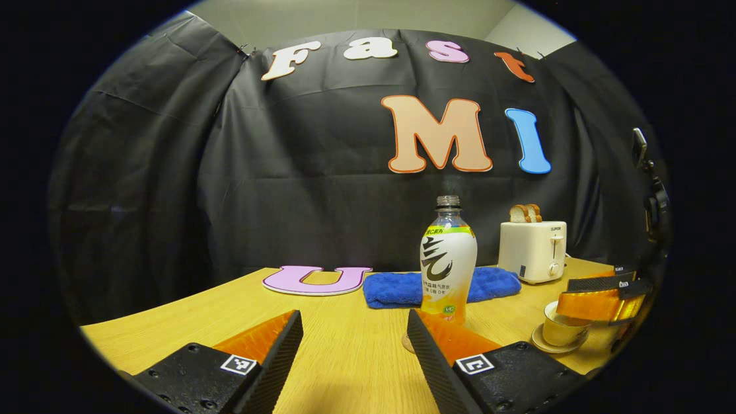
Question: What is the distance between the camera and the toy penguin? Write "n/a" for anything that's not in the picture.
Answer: n/a

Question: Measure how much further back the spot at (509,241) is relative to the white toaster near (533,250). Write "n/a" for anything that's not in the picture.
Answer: roughly 108 millimeters

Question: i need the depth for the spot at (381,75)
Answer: roughly 653 millimeters

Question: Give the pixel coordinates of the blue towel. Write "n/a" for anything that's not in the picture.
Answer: (495,282)

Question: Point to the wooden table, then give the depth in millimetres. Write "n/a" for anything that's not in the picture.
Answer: (343,376), 155 millimeters

